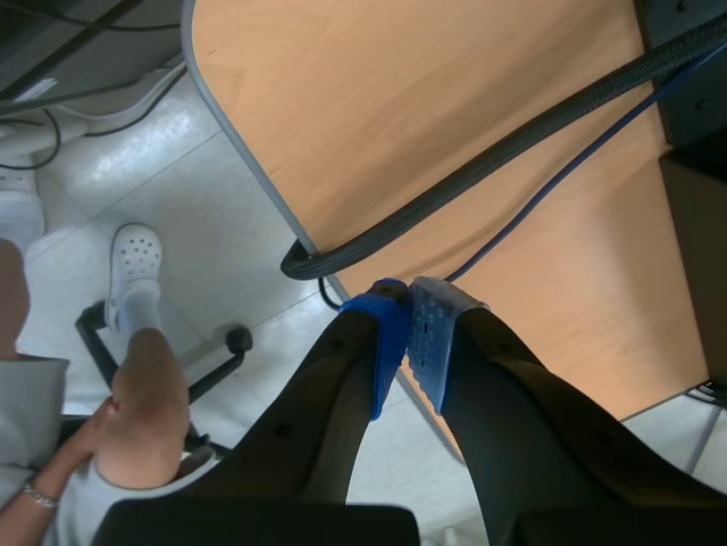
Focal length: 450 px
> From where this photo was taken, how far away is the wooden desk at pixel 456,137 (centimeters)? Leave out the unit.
28.3
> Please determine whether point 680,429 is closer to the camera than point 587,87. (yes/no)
No
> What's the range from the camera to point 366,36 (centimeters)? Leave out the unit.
25.6
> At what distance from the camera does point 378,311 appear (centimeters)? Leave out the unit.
10.7
